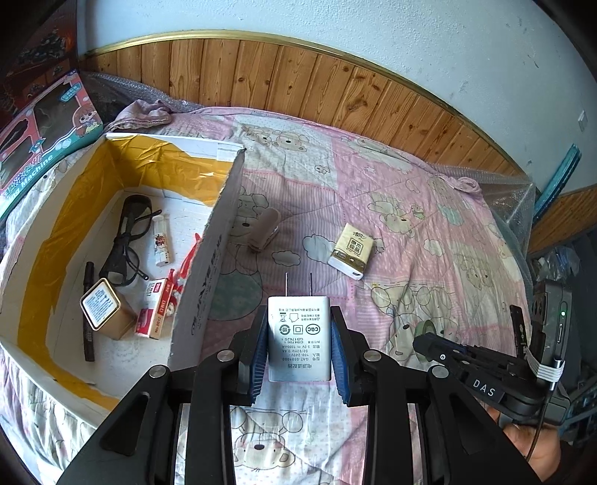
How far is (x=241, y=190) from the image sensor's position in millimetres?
371

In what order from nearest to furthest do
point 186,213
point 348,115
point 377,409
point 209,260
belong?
1. point 377,409
2. point 209,260
3. point 186,213
4. point 348,115

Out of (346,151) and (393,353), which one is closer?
(393,353)

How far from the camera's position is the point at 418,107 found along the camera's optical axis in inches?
18.49

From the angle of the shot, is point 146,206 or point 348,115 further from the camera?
point 348,115

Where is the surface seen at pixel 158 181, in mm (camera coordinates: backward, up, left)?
(-292, 110, 214)

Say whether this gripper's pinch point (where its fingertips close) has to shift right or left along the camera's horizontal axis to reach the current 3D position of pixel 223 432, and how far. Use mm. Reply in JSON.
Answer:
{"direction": "left", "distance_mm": 20}

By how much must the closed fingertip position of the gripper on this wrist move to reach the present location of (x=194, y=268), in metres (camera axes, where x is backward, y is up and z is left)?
(-0.029, 0.023, 0.077)

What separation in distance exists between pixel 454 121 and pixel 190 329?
2.549 ft

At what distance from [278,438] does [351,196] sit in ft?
1.395

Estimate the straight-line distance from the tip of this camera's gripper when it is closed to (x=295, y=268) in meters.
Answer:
0.189

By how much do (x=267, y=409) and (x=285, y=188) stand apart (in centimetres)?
34.4

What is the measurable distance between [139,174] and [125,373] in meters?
0.281

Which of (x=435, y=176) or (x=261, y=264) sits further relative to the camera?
(x=435, y=176)

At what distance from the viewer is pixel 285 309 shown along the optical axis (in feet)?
0.347

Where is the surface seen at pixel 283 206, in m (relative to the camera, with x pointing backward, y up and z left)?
(-0.370, 0.076, 0.024)

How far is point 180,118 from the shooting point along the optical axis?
45.6cm

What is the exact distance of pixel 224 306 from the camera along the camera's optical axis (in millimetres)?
266

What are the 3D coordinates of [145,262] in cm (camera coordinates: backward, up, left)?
(-26.2, -1.3, 20.8)

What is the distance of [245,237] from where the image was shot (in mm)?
327

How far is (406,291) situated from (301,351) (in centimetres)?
30.6

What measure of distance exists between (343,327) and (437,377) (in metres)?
0.048

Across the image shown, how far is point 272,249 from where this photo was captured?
328 millimetres

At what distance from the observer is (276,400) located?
0.724 feet

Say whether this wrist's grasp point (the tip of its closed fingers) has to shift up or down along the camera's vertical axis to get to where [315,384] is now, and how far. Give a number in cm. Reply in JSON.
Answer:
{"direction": "down", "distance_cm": 12.1}

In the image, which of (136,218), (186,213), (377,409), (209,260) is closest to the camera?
(377,409)

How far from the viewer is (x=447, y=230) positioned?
48.1 centimetres
